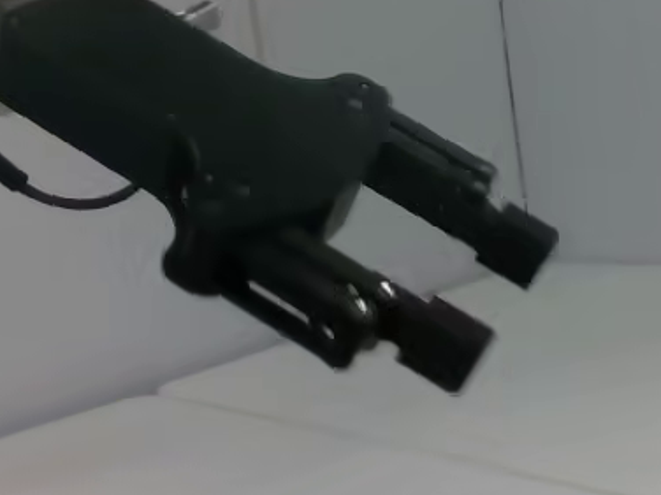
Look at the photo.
Question: Could you estimate how far the surface at <522, 397> is from the camera?
a) 37.9 centimeters
b) 17.6 centimeters
c) 81.5 centimeters
d) 8.2 centimeters
Answer: c) 81.5 centimeters

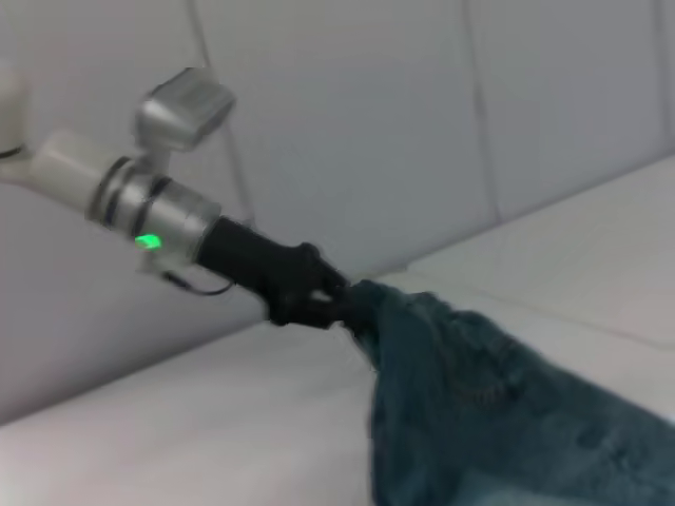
Question: Could you estimate how far the surface at <628, 112> is from the camera?
a) 76.0 centimeters
b) 108.2 centimeters
Answer: b) 108.2 centimeters

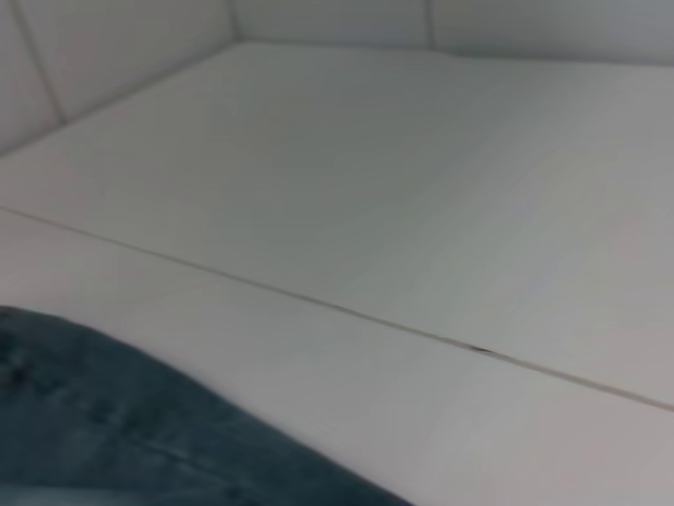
Question: Could you estimate how far the surface at <185, 212> is from the camera?
a) 64.5 centimeters
b) 135.3 centimeters
c) 30.8 centimeters
Answer: a) 64.5 centimeters

